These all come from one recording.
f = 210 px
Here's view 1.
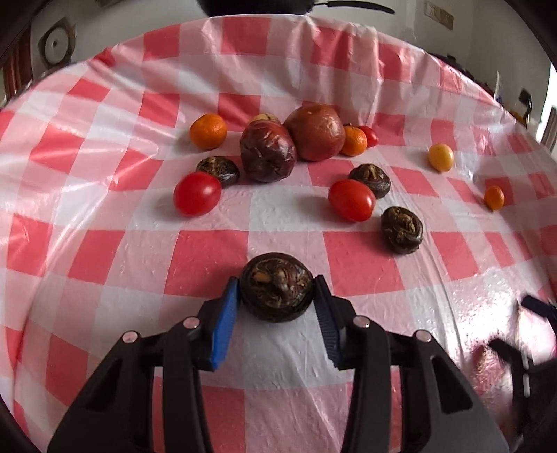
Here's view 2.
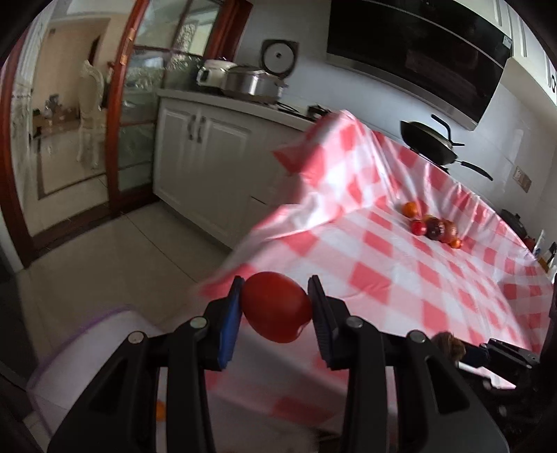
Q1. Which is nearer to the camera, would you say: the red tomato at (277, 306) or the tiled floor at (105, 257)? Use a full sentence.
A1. Of the tiled floor at (105, 257) and the red tomato at (277, 306), the one nearer the lens is the red tomato.

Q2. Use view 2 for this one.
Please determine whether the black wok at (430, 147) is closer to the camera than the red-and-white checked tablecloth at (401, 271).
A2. no

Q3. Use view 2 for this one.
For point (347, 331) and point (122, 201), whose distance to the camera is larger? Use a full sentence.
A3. Comparing point (347, 331) with point (122, 201), the object at greater depth is point (122, 201).

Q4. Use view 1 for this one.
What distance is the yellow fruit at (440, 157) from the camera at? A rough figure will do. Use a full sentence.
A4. The camera is separated from the yellow fruit at (440, 157) by 9 inches.

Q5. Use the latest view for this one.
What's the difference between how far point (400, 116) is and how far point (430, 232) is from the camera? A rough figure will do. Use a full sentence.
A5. With point (430, 232) set to zero depth, point (400, 116) sits at 18 inches.

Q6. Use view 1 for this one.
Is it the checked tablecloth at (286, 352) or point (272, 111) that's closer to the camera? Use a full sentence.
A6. In the comparison between the checked tablecloth at (286, 352) and point (272, 111), the closer to the camera is the checked tablecloth at (286, 352).

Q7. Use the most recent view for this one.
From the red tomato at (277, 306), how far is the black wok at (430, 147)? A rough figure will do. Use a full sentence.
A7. The distance from the red tomato at (277, 306) to the black wok at (430, 147) is 35 inches.

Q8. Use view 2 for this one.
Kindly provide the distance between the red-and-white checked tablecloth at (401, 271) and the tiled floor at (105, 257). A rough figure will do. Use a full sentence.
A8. The red-and-white checked tablecloth at (401, 271) and the tiled floor at (105, 257) sit about 47 inches from each other.

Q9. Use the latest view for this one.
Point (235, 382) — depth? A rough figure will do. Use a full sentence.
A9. Relative to the camera, point (235, 382) sits at a depth of 4 inches.

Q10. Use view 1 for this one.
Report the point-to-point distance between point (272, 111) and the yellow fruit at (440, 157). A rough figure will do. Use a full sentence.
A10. The distance of point (272, 111) from the yellow fruit at (440, 157) is about 10 inches.

